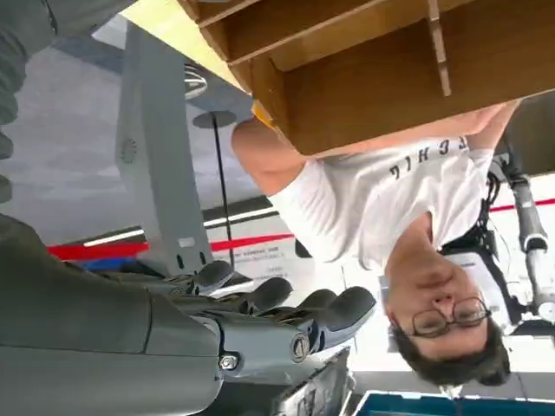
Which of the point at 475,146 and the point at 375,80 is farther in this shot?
the point at 475,146

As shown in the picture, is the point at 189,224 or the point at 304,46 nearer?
the point at 304,46

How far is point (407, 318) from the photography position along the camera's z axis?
2.328ft

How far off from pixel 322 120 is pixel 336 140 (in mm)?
17

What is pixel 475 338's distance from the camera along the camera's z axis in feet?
2.175

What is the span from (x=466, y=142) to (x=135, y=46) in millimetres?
1124

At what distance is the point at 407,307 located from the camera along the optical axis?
2.347 ft

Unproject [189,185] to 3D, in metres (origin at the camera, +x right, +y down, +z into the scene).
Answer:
(-0.319, -0.080, 1.344)

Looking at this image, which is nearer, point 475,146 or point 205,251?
point 475,146

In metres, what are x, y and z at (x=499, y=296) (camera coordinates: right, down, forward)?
(0.910, 0.365, 1.563)

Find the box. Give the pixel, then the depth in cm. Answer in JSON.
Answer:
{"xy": [414, 78], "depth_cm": 23.0}

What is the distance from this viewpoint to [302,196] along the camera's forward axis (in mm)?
670

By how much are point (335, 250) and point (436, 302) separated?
0.207 meters

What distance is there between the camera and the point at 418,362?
70.1 cm

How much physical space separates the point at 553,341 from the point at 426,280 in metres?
4.862

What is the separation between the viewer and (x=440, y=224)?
33.02 inches

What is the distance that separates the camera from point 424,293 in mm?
707

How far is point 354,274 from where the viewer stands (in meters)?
5.512
